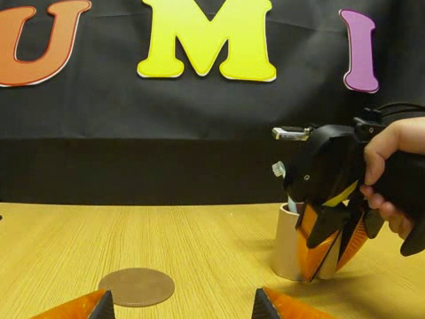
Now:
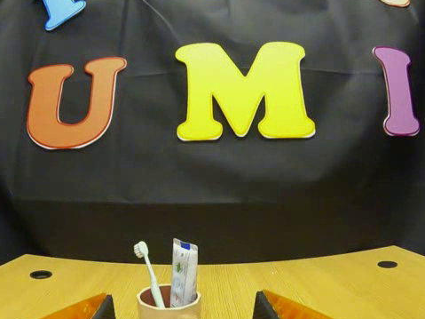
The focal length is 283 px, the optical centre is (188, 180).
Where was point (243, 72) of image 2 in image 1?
[209, 17]
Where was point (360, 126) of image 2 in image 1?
[320, 76]
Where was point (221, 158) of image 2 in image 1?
[180, 95]
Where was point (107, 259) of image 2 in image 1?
[60, 201]
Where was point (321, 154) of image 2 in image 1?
[280, 98]
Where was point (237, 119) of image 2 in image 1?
[199, 59]
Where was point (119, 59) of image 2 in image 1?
[84, 1]
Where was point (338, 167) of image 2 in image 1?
[296, 113]
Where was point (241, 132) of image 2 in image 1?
[202, 72]
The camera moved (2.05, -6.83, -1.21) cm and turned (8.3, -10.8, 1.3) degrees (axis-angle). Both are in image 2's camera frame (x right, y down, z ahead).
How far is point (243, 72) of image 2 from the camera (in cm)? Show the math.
Same point in image 1: (209, 17)
Lens distortion: too large to triangulate
Estimated depth ≈ 66.4 cm
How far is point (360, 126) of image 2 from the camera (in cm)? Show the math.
Same point in image 1: (320, 76)
Lens distortion: too large to triangulate
Estimated depth ≈ 62.4 cm
